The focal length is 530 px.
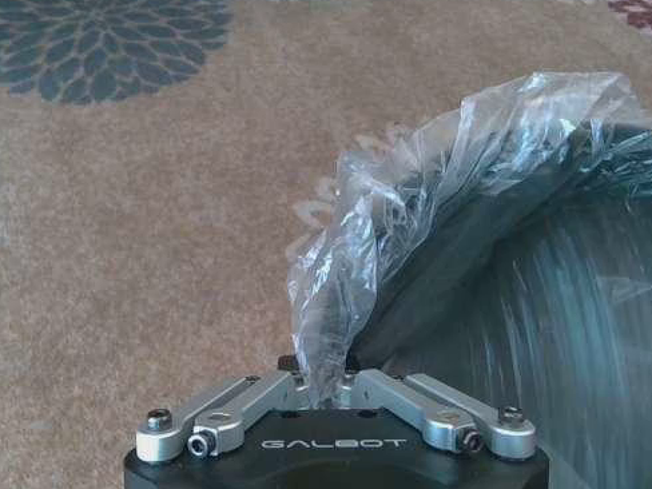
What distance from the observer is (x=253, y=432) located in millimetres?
135

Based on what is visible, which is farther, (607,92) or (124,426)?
(124,426)

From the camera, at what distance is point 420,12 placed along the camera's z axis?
2.694 ft

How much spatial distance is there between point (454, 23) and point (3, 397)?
77.1 cm

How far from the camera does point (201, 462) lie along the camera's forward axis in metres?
0.12

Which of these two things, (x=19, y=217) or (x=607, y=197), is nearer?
(x=607, y=197)

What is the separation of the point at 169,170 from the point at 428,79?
1.241ft

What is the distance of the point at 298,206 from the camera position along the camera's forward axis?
1.879 ft

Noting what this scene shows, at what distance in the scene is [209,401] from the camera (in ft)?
0.48

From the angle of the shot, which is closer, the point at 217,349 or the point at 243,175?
the point at 217,349

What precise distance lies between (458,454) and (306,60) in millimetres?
671

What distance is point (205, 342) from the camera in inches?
18.45

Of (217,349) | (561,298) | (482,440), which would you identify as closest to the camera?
(482,440)

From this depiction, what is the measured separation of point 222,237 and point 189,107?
198 millimetres

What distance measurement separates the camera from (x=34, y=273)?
0.48m

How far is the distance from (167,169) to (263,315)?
210 millimetres

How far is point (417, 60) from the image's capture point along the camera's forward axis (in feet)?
2.46

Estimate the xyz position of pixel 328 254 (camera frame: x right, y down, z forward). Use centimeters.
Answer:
(0.0, 0.3, 17.4)

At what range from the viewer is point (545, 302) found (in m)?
0.23

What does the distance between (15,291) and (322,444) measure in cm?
44.7

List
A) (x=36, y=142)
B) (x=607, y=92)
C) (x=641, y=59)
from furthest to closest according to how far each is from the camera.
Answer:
(x=641, y=59) → (x=36, y=142) → (x=607, y=92)

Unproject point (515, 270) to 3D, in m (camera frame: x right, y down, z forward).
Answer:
(0.078, 0.011, 0.225)

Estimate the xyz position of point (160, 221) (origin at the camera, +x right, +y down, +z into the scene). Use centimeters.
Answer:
(-17.1, -2.4, 53.6)
